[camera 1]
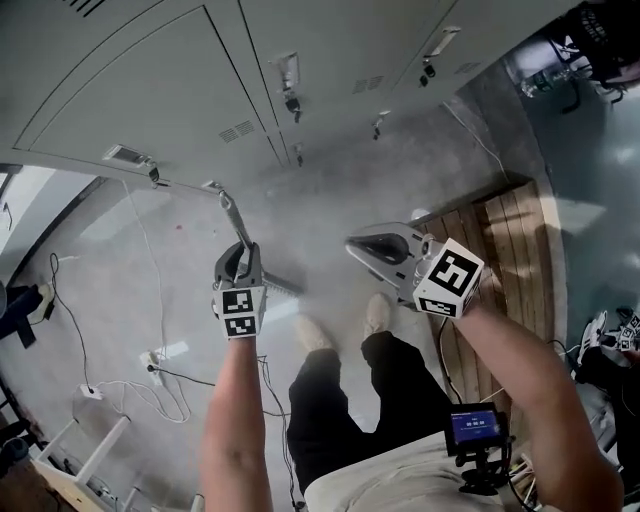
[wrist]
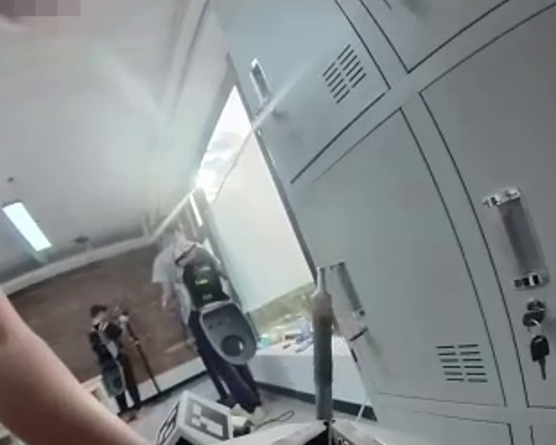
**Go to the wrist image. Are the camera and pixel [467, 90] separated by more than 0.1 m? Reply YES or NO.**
YES

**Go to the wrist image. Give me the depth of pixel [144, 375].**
3.66 m

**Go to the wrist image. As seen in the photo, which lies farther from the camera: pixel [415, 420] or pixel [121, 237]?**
pixel [121, 237]

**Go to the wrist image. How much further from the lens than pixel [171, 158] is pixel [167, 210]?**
1.01 m

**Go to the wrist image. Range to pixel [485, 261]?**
0.25 m

